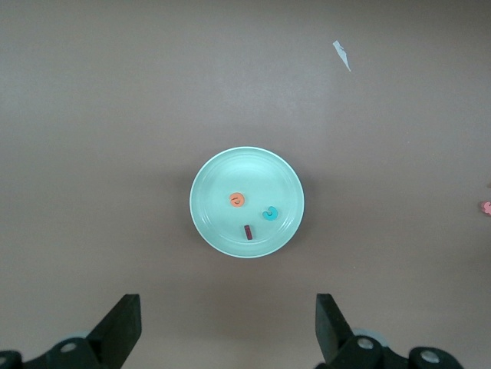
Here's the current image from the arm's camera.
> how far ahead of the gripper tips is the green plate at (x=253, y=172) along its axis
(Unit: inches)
14.4
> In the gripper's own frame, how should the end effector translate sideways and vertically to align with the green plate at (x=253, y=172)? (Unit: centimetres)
right by 2.0; up by 5.7
